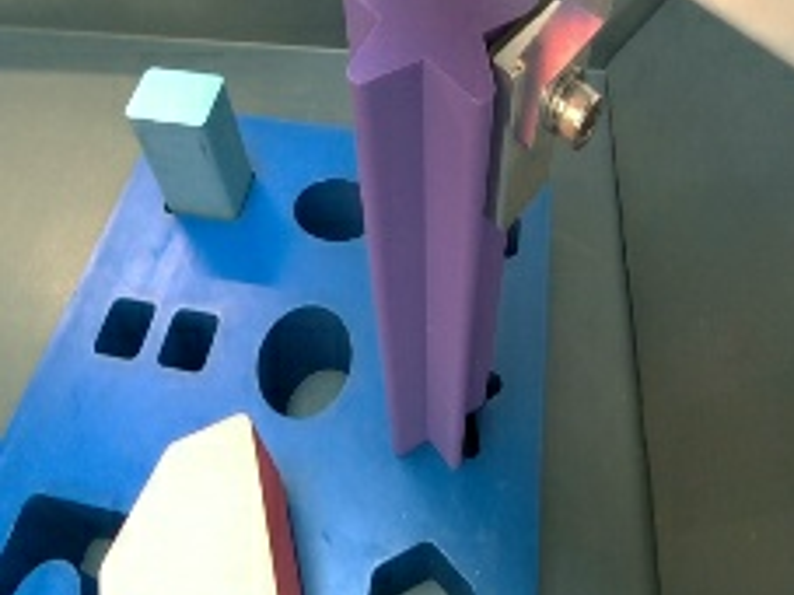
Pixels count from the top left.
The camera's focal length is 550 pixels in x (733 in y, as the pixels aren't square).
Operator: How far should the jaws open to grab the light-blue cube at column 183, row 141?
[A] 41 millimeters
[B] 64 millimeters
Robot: A
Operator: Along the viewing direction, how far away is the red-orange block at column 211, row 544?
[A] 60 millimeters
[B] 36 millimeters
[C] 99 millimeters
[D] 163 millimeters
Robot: D
